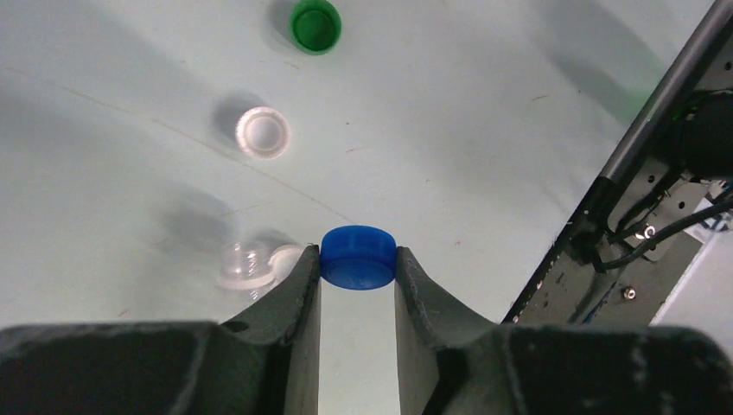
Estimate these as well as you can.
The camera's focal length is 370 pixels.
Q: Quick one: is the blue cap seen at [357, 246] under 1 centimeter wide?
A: Nope
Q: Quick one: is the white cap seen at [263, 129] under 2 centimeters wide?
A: Nope
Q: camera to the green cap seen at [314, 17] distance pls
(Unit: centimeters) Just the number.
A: 21.9
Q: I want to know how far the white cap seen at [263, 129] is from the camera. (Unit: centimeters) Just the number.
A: 22.5
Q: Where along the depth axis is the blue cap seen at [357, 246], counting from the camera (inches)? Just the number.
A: 4.9
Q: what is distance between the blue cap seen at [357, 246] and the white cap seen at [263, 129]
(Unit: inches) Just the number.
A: 5.2
